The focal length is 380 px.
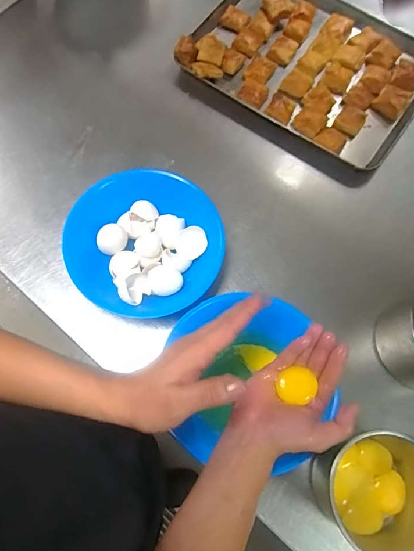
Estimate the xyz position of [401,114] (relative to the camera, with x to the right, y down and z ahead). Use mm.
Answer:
(329, -274, 706)

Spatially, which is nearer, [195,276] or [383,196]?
[195,276]

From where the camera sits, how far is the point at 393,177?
2.197 feet

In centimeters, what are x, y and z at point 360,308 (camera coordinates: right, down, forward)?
(22.9, 5.2, 60.2)

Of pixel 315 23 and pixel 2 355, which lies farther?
pixel 315 23

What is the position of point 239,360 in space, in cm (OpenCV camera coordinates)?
(4.2, 11.8, 52.2)

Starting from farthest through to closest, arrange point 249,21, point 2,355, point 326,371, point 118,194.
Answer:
point 249,21 > point 118,194 > point 326,371 > point 2,355

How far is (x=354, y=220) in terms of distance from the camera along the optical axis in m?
0.643

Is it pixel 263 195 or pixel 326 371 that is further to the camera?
pixel 263 195

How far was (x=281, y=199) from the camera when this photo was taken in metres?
0.647

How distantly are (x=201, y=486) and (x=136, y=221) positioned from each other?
36.2 cm

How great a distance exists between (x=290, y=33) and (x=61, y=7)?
43.7 cm

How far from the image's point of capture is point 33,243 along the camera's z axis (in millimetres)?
572

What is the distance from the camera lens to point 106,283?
525mm

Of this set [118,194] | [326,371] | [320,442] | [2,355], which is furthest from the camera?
[118,194]

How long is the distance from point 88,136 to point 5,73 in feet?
0.720

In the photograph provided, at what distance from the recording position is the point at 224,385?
29.3cm

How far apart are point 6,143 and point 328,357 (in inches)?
23.73

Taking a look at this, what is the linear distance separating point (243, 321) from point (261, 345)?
0.201 meters

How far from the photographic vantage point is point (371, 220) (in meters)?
0.644

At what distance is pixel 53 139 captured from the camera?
2.061 feet

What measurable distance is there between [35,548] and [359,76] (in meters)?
0.814

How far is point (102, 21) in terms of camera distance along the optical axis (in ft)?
2.393
